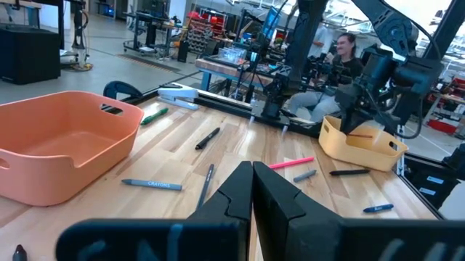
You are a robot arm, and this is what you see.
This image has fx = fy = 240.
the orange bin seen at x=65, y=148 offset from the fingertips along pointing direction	252 millimetres
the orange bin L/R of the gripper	left
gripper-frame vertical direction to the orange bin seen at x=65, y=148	down
